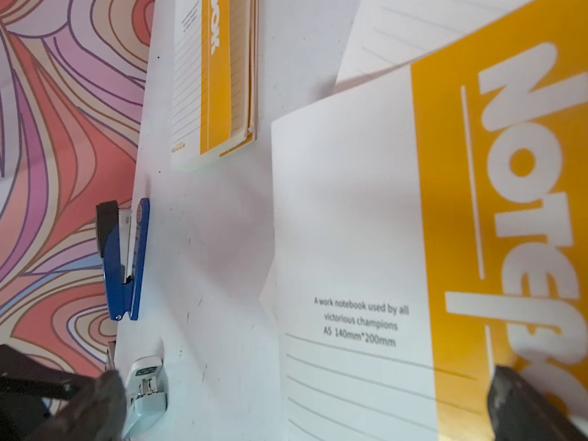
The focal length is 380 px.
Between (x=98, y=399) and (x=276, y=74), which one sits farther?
(x=276, y=74)

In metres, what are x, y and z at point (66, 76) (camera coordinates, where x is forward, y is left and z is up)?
(0.581, 0.350, 0.210)

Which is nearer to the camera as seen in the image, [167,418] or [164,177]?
[167,418]

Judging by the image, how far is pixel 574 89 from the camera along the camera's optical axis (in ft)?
0.293

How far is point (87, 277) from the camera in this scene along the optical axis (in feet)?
2.213

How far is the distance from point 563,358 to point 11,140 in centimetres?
69.5

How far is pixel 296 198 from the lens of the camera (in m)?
0.194

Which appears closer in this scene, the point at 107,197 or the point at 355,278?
the point at 355,278

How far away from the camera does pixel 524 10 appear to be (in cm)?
9.9

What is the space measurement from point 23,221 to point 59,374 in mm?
521

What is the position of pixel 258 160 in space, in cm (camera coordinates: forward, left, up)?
(25.4, 2.4, 3.9)

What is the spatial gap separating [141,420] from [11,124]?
442 mm

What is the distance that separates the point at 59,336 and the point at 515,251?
75.0 centimetres

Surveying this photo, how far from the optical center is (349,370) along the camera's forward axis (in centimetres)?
16.0

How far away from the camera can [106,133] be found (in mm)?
628

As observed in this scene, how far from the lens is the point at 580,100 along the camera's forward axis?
88 millimetres

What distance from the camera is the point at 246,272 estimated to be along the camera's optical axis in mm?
261

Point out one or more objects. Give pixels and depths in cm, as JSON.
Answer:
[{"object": "closed notebook", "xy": [216, 14], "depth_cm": 27.8}]
